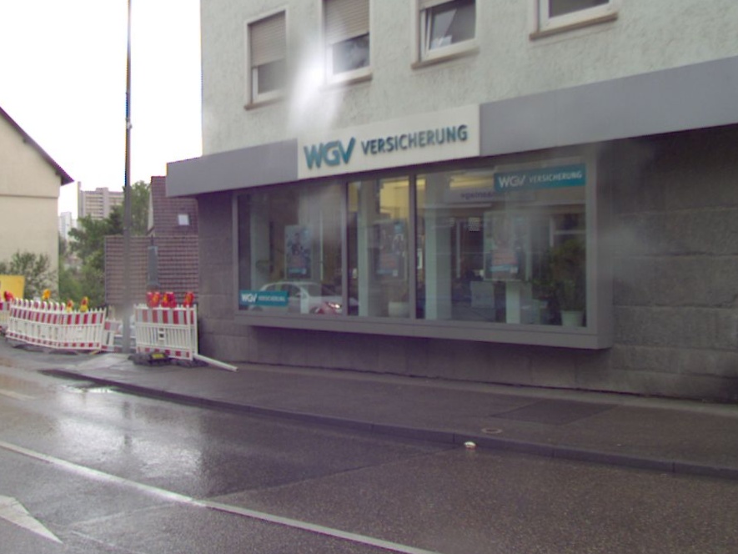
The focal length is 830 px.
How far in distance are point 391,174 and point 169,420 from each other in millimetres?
6469

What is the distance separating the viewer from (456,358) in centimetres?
1207

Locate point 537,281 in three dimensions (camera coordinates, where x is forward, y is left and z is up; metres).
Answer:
(11.21, -2.08, -0.06)

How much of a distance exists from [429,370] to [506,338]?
164 centimetres

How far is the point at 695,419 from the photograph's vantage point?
976 cm

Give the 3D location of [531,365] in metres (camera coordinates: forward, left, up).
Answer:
(11.31, -2.03, -1.10)

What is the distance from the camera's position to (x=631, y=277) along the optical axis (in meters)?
10.4

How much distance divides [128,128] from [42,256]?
88.7 feet

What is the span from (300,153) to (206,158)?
249cm

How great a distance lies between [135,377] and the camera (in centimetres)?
1358

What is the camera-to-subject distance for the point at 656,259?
405 inches

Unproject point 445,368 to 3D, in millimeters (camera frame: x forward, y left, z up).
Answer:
(12147, -1031, -1253)

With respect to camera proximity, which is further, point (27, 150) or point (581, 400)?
point (27, 150)

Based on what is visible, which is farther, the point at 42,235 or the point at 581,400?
the point at 42,235

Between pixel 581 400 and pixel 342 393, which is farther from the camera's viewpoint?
pixel 342 393

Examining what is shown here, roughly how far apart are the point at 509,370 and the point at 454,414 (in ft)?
6.39

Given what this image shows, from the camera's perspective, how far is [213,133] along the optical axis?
15.6 m

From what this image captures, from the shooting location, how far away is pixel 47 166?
42.7m

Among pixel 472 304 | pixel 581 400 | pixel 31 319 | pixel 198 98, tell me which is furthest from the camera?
pixel 31 319

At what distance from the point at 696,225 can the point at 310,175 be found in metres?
5.46

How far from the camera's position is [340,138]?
12568 mm

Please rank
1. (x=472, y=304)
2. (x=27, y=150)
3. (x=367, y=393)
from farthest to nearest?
(x=27, y=150) > (x=472, y=304) > (x=367, y=393)

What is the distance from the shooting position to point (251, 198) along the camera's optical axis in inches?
586
